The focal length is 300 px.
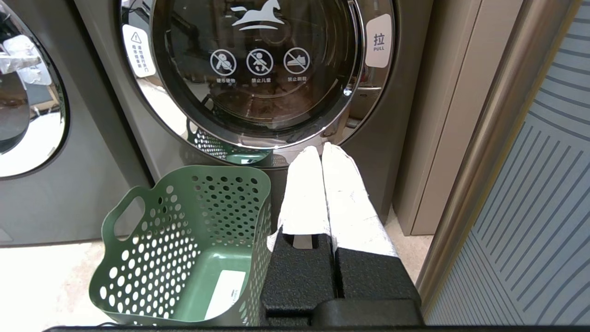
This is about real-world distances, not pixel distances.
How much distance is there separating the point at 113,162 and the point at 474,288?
82.8cm

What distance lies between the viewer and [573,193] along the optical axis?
0.242 metres

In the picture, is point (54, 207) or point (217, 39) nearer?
point (217, 39)

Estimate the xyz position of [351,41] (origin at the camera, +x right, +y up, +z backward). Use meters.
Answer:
(0.109, 0.242, -0.584)

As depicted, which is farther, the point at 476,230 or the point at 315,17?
the point at 315,17

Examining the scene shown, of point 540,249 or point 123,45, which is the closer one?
point 540,249

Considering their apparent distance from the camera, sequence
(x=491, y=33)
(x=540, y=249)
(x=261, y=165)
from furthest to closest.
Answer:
(x=261, y=165) → (x=491, y=33) → (x=540, y=249)

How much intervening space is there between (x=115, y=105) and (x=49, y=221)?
0.461m

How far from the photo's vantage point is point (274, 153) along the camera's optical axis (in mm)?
726

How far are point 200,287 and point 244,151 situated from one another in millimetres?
400

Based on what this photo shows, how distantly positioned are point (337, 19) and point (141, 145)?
551 mm

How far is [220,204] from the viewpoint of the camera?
0.818 meters

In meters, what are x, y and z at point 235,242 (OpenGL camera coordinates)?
(-0.176, -0.223, -0.890)

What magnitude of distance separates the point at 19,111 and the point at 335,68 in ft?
2.313

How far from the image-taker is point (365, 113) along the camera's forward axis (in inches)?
26.49

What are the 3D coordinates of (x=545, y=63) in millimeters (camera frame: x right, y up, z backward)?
(208, 86, -250)

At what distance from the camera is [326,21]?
1.851 feet

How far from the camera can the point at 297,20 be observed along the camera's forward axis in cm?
56.1

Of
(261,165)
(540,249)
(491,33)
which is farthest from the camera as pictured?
(261,165)

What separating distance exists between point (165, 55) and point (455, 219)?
575 mm

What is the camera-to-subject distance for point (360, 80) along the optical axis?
0.626 meters

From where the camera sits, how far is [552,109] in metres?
0.252

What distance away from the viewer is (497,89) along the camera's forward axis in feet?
0.908
